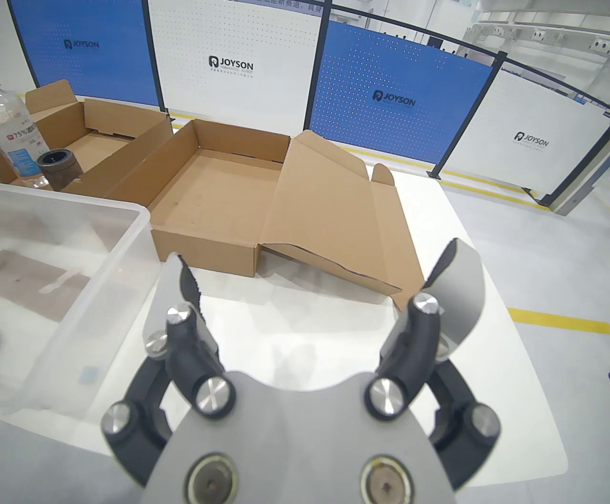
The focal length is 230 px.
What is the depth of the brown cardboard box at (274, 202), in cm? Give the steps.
Physical size ~ 48.1 cm
Edge pixels: (128, 173), (408, 230)
Apparent size = sqrt((408 - 128)**2 + (230 - 173)**2) = 286 px
Distance = focal length * physical size / apparent size = 230 * 48.1 / 286 = 38.7 cm
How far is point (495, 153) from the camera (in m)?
2.18
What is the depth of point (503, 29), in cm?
205.0
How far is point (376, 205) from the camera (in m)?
0.47
